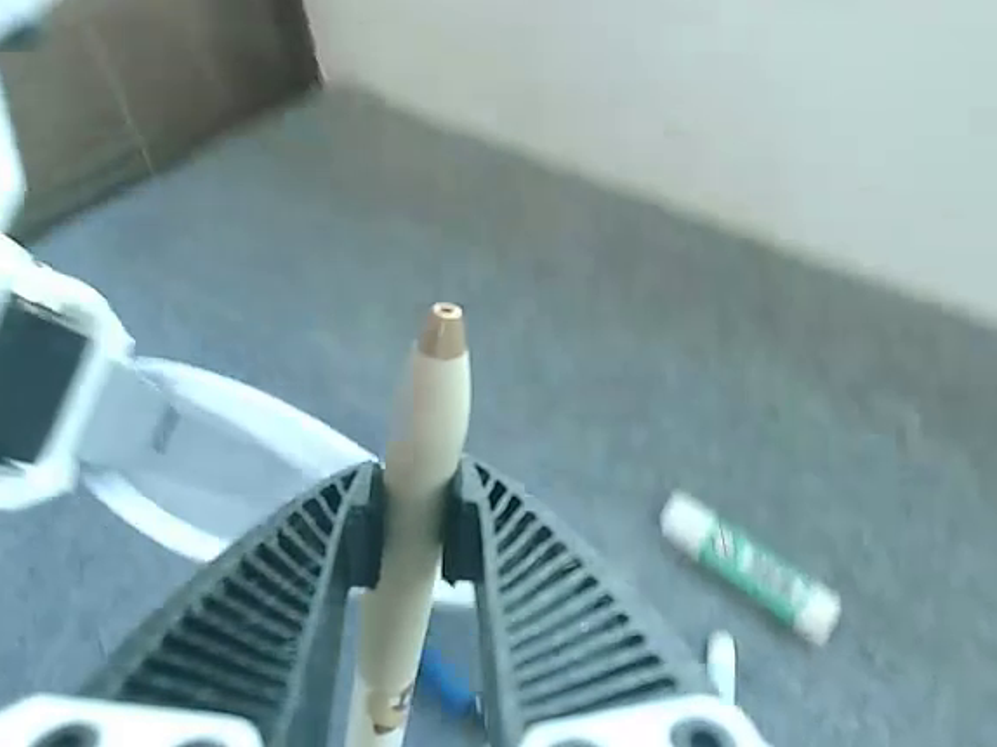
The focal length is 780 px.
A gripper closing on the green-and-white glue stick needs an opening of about 0.020 m.
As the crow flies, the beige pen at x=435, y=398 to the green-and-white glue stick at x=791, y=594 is 0.285 m.
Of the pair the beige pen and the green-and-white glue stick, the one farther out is the green-and-white glue stick.
